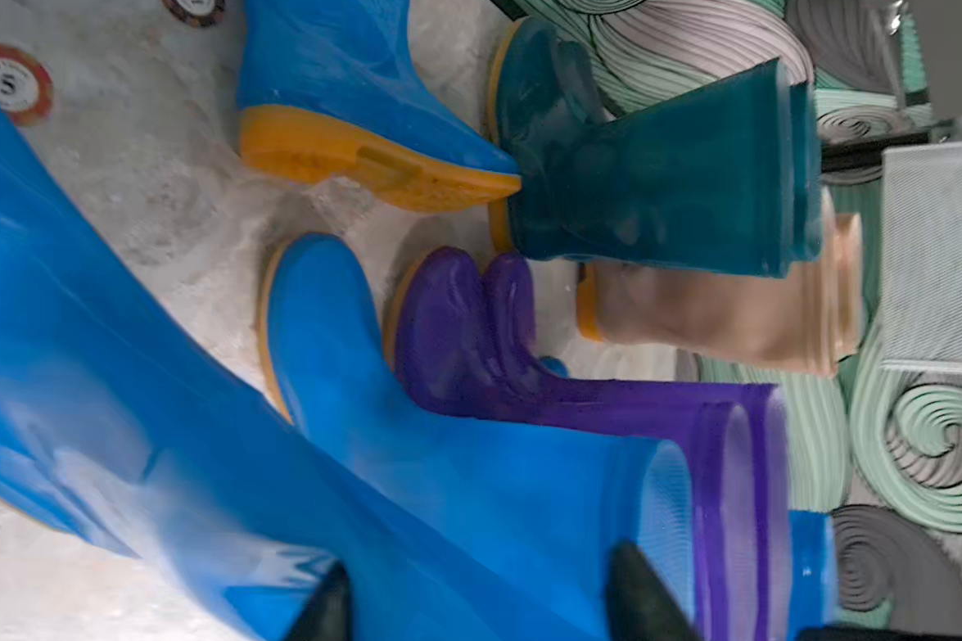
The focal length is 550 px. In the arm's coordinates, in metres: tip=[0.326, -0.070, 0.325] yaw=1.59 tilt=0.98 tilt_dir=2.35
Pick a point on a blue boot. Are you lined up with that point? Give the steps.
Blue boot: at (534, 494)
Spot straight below the gripper: (75, 404)
Error right in the image ≈ 0.135 m
Error up in the image ≈ -0.034 m
Image right, in the arm's axes = (cos(yaw), sin(yaw)) = (cos(1.59), sin(1.59)) = (-0.019, 1.000)
Image up, in the arm's axes = (-sin(yaw), cos(yaw)) = (-1.000, -0.019)
Move = error right · image right + error up · image up = 0.135 · (-0.019, 1.000) + (-0.034) · (-1.000, -0.019) = (0.031, 0.136) m
Goal = tip + move = (0.326, -0.070) + (0.031, 0.136) = (0.357, 0.066) m
Length of the move = √(0.031² + 0.136²) = 0.139 m
Lined up (within 0.02 m)? 0.139 ≥ 0.02, so no
